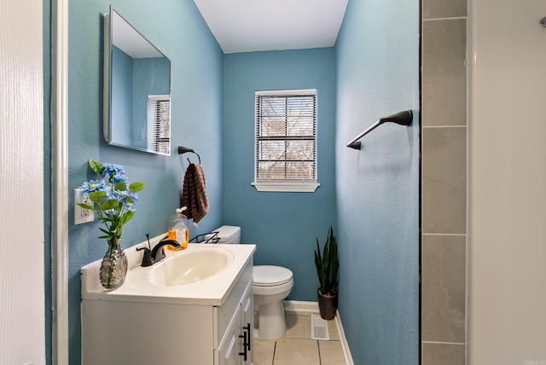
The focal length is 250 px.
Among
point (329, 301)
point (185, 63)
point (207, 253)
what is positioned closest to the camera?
point (207, 253)

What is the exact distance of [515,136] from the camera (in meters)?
0.71

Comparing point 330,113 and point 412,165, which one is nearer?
point 412,165

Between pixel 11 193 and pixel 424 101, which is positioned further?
pixel 424 101

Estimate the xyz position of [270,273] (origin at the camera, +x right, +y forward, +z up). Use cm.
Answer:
(-2, 205, -75)

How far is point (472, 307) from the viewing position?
722 millimetres

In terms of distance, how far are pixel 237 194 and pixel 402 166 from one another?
1790mm

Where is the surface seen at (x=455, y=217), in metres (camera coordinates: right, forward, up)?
(0.54, 0.75, -0.10)

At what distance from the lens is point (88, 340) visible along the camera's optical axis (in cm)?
88

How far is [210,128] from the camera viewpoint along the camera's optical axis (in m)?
2.14

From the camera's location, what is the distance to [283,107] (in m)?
2.51

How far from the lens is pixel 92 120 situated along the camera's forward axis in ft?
3.07

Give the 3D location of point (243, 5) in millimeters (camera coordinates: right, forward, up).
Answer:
(-218, 1853, 1314)

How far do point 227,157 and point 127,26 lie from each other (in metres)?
1.49

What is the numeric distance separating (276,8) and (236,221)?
1.84m

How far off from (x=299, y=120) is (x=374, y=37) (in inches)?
52.5

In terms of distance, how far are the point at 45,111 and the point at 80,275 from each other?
55cm

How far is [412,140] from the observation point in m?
0.81

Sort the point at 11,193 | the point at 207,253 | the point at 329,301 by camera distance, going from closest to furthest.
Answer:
the point at 11,193
the point at 207,253
the point at 329,301

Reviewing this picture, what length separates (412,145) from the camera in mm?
807

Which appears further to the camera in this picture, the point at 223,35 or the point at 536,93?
the point at 223,35

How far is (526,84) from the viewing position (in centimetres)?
70

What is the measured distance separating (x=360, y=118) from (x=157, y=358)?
146cm
